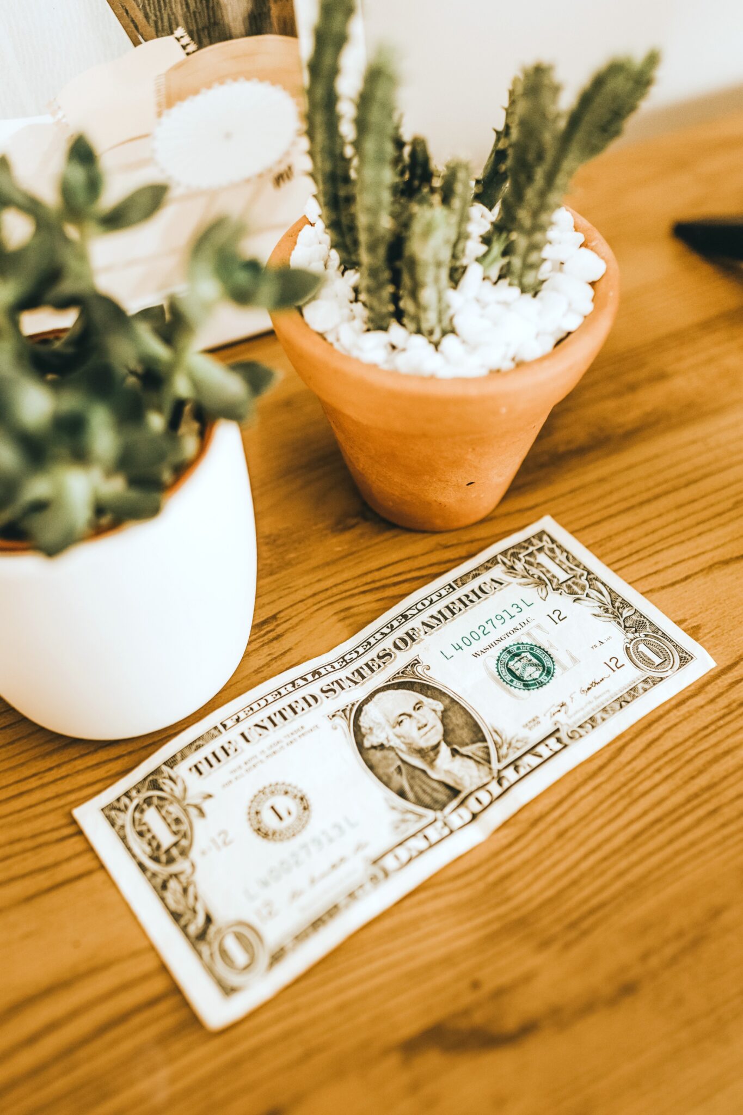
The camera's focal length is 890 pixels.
1. Distance of the one dollar bill from the lens, in cm?
approximately 24cm
2. distance from camera to the terracotta pot near (441, 417), in cm?
approximately 22cm
3. Determine whether pixel (481, 835) is positioned farther from the camera than pixel (738, 570).
no
4. What is the distance between the camera and pixel (544, 765), in cm?
approximately 23cm
5. For the log: distance between the one dollar bill near (378, 763) and the terracotta pot near (441, 417), in cm?
approximately 9cm
6. Compute the depth of pixel (564, 728) in camera coordinates. In cm, please.
approximately 24cm
7. Any idea how far pixel (738, 570) is from pixel (481, 835), in cm?
approximately 12cm
